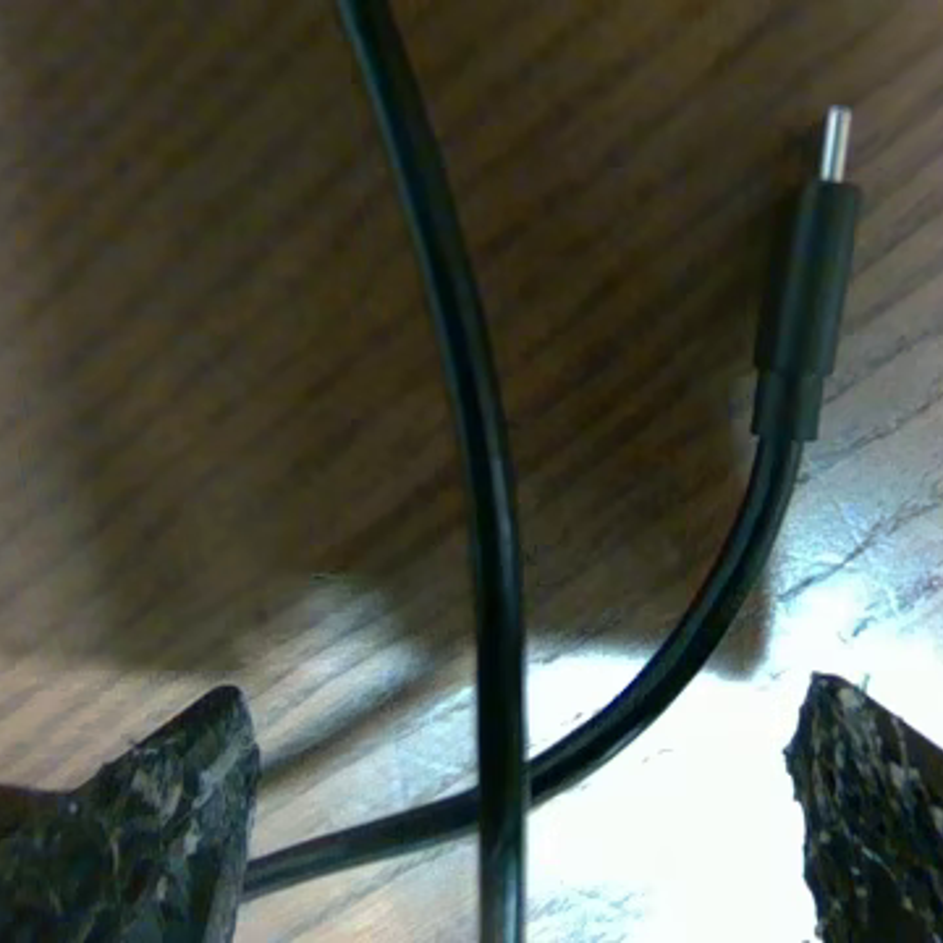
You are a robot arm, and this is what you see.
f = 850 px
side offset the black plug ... Right: 3 cm.
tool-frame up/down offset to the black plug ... Up: 5 cm.
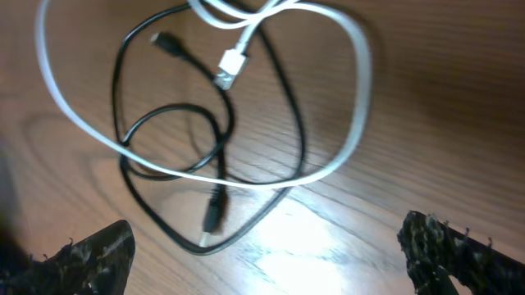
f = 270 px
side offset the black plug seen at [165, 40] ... Left: 8 cm.
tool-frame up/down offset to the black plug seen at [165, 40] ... Up: 6 cm.
